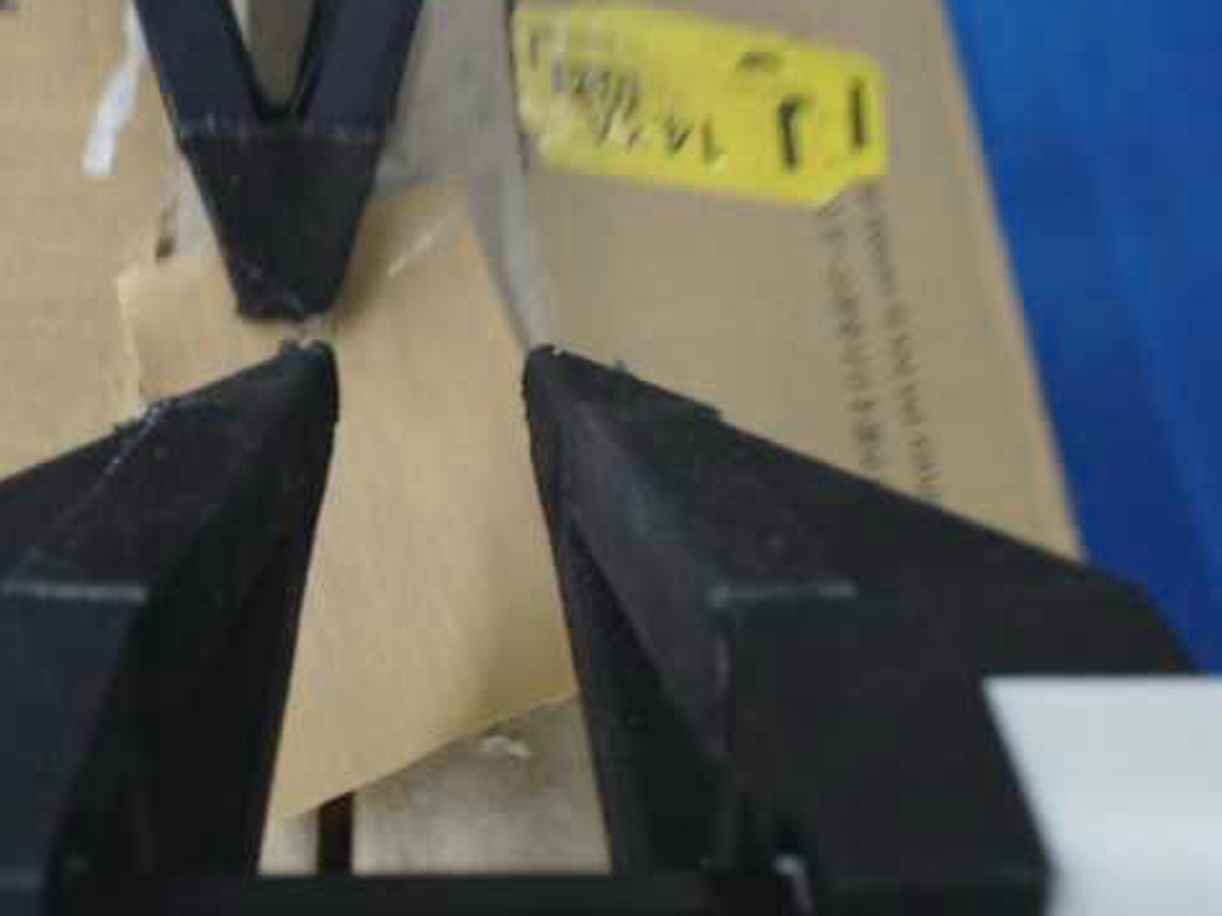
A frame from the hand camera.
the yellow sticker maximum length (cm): 6
